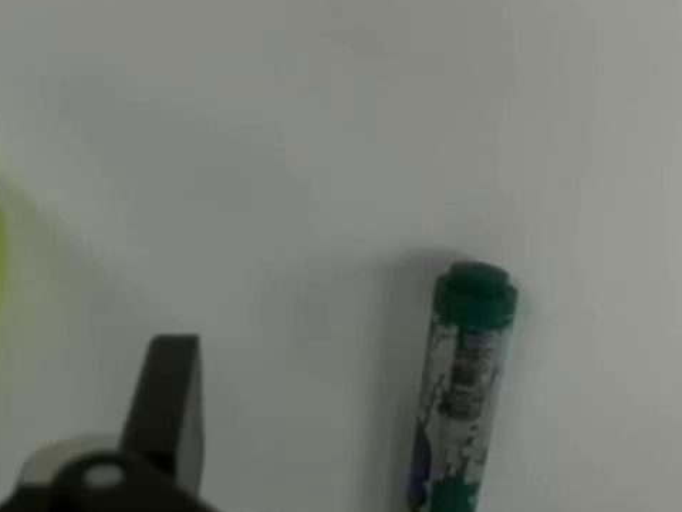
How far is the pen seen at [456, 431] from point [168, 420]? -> Roughly 139 millimeters.
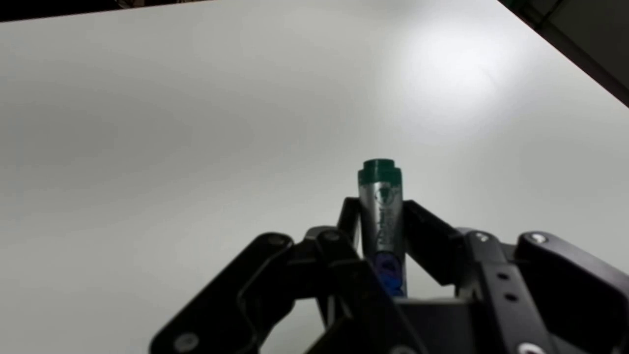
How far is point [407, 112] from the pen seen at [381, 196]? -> Roughly 284 millimeters.
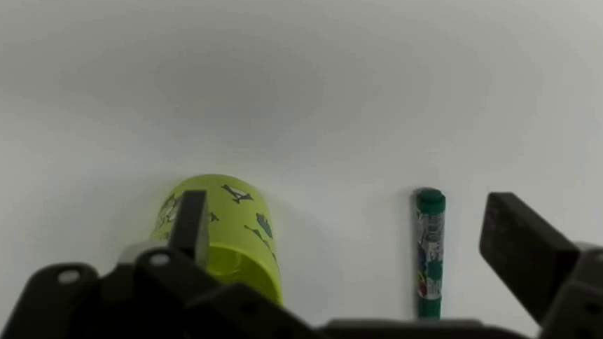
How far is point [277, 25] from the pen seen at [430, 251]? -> Roughly 197 millimeters.
